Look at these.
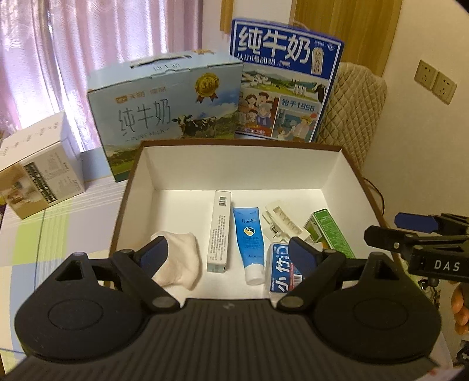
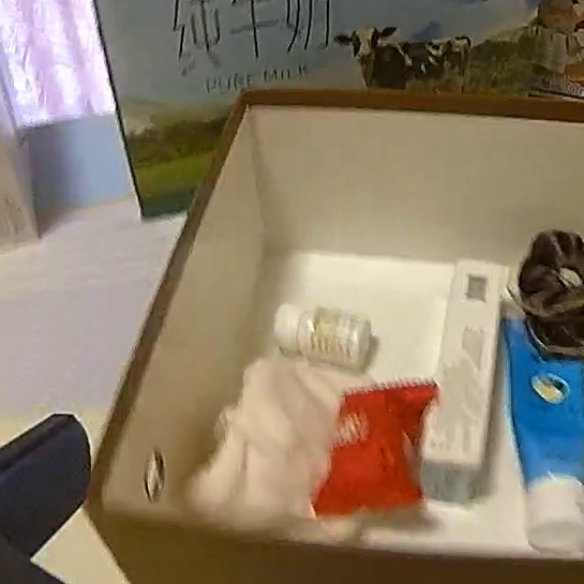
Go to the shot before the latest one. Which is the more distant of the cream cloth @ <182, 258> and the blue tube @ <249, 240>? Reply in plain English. The blue tube, I'd say.
